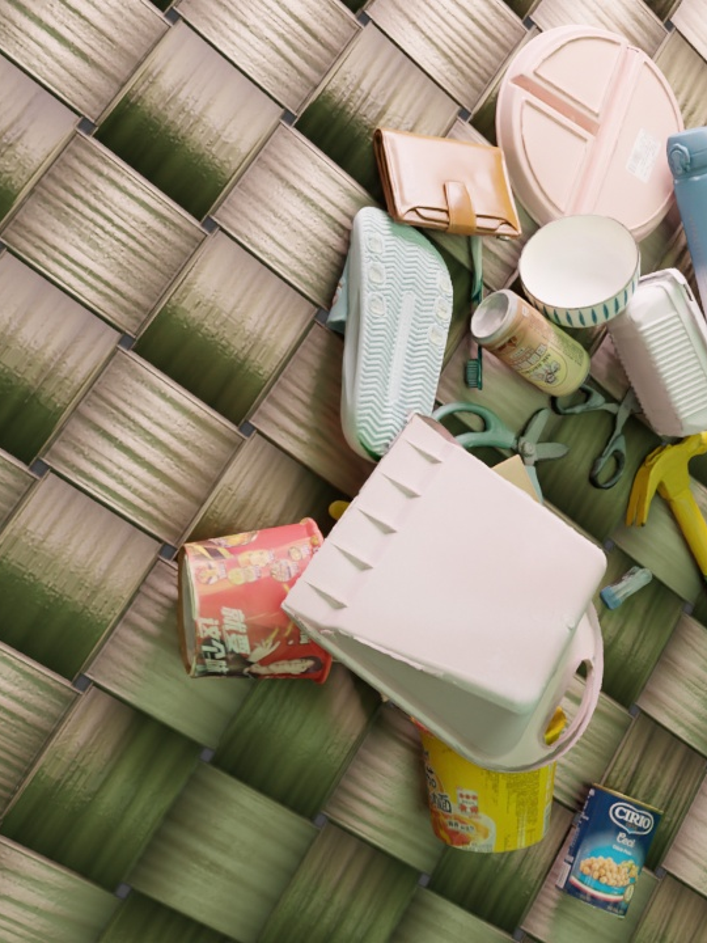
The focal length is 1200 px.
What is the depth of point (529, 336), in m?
1.115
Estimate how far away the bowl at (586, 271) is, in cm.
116.8
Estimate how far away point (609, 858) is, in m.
1.150
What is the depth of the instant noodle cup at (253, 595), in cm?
98.0
